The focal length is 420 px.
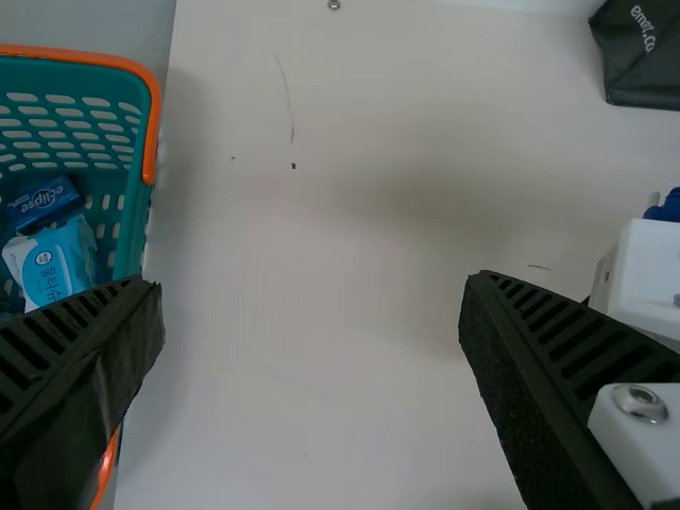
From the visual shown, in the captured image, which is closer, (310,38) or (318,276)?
(318,276)

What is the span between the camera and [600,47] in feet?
1.54

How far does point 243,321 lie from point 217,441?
0.10m

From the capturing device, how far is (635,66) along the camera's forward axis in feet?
1.44

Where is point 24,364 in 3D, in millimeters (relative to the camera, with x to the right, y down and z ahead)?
(-58, 21, 75)

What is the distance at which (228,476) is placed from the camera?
318 millimetres

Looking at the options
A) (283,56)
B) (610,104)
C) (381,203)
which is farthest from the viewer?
(610,104)

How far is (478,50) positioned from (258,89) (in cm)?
25.5

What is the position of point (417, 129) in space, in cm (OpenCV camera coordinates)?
(8.0, -12.4, 43.1)

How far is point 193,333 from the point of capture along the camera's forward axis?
346 millimetres

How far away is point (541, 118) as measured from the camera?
45.5cm

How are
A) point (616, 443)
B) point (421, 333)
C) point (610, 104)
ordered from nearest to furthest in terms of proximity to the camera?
point (616, 443), point (421, 333), point (610, 104)

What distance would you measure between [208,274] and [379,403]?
0.602ft

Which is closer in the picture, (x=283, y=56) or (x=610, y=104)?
(x=283, y=56)

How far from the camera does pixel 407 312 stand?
37.3cm

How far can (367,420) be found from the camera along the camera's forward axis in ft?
1.12

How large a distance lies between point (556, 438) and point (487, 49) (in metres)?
0.50

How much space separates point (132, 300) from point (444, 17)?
19.88 inches

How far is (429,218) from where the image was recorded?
403 mm

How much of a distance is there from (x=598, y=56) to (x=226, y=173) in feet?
1.50

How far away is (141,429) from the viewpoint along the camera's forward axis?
321 millimetres

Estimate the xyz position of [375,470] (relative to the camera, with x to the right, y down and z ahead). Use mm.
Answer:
(29, 179, 332)

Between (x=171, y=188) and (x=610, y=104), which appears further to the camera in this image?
(x=610, y=104)
